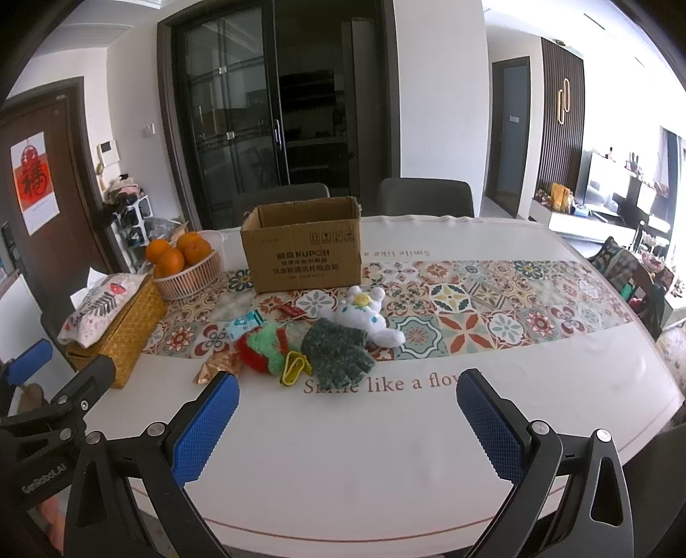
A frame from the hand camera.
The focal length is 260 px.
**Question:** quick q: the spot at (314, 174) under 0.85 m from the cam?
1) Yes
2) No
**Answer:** 2) No

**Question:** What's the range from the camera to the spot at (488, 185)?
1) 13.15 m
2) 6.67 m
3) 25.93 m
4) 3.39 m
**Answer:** 4) 3.39 m

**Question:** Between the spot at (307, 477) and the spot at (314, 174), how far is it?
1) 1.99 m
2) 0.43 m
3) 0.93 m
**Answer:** 1) 1.99 m

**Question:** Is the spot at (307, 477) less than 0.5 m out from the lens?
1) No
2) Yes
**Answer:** 2) Yes

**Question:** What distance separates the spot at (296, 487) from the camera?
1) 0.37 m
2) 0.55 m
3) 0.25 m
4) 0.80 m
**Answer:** 3) 0.25 m

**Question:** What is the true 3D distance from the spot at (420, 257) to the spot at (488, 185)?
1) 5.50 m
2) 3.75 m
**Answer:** 2) 3.75 m

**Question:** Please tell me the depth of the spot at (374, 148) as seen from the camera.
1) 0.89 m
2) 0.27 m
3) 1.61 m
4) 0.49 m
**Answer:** 3) 1.61 m

